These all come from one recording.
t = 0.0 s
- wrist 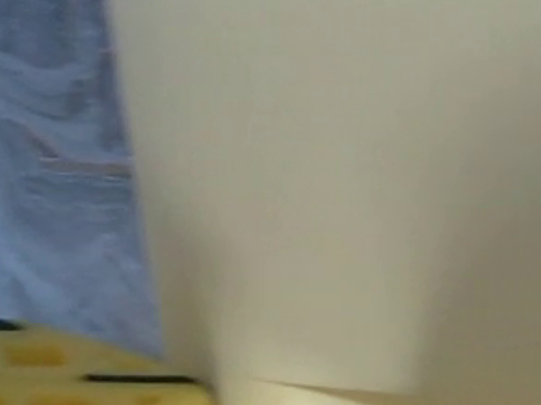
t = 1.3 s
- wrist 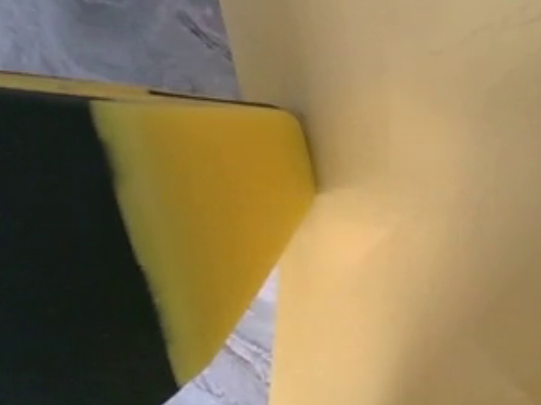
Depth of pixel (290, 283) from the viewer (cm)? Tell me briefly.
Roughly 12.3 cm.
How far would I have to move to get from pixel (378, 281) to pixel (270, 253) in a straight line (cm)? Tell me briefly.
Just about 1.8 cm.
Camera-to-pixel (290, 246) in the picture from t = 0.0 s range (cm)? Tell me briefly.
Maybe 11.4 cm.
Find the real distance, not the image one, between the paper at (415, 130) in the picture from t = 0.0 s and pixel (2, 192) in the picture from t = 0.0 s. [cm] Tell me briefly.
About 11.2 cm.
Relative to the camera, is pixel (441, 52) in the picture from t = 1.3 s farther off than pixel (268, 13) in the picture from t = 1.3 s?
no
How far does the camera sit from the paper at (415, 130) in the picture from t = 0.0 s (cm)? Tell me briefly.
Depth: 9.5 cm.
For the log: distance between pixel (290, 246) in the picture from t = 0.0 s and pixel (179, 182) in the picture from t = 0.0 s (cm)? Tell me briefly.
Roughly 2.7 cm in a straight line.
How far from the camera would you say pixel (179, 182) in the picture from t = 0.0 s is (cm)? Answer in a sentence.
It's about 13.0 cm away.
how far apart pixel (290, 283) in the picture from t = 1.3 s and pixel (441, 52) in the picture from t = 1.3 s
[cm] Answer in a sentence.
My estimate is 4.9 cm.
